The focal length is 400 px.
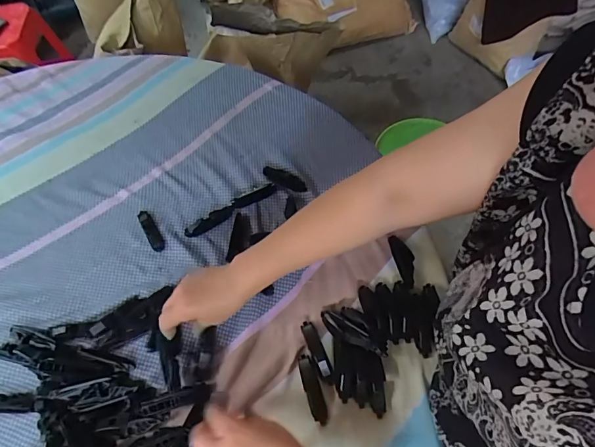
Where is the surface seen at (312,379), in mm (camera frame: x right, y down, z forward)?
(19, 194, 493)

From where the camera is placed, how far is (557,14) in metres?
1.814

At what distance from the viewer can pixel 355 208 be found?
1.309 feet

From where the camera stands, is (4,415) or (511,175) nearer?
(511,175)

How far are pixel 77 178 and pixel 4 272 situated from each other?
187 mm

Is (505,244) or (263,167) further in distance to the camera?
(263,167)

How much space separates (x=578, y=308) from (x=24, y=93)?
977 mm

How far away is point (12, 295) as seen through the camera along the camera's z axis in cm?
57.6

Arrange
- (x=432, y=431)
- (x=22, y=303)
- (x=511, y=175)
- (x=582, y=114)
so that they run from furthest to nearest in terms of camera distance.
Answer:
(x=22, y=303), (x=432, y=431), (x=511, y=175), (x=582, y=114)

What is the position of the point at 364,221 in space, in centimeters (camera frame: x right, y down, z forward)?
(6.7, -0.2, 40.1)

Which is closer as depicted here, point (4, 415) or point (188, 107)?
point (4, 415)

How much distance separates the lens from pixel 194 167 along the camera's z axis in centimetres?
68.8

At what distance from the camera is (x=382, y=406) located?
47.5 cm

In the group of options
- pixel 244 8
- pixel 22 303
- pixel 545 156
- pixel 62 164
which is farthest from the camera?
pixel 244 8

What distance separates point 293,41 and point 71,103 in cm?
68.0

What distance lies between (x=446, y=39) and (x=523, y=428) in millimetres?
2307

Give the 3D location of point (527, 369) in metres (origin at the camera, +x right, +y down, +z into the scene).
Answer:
(0.146, 0.092, 0.252)

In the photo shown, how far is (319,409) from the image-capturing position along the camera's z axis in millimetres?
475

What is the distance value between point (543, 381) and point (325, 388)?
299 millimetres

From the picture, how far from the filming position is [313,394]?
1.586 ft

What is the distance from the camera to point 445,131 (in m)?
0.344

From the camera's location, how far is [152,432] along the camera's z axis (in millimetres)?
471

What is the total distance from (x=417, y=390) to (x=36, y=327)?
51.4 centimetres
